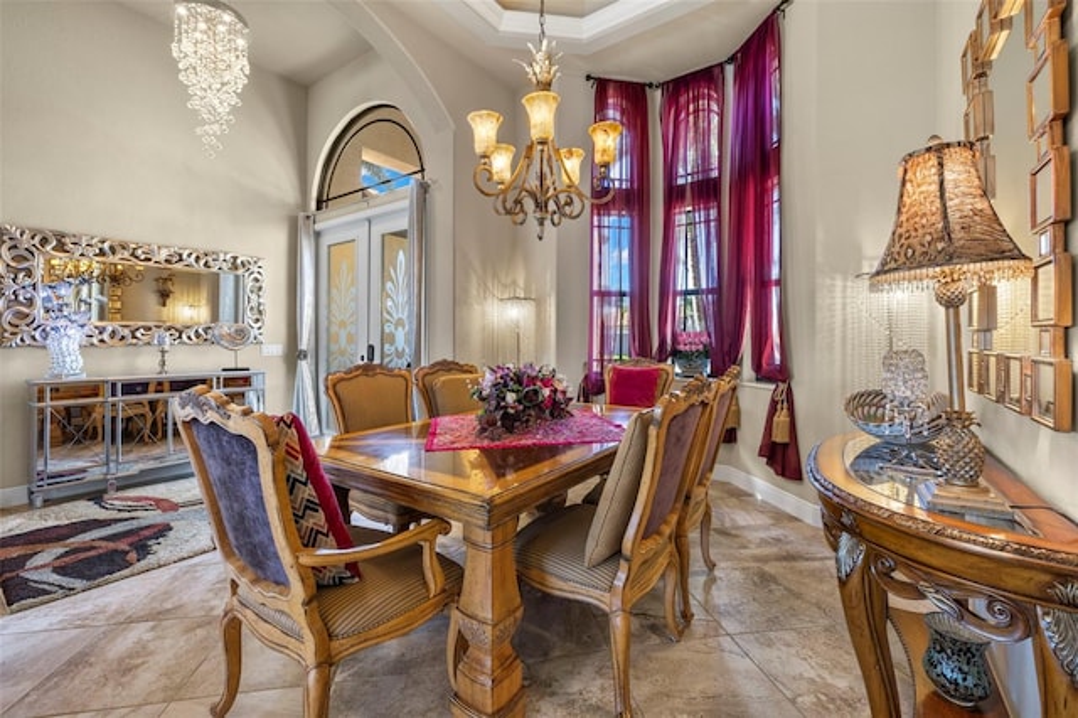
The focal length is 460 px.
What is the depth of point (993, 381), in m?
1.441
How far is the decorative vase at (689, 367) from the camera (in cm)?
421.1
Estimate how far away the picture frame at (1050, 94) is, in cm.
106.3
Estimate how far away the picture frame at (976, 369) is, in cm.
161.3
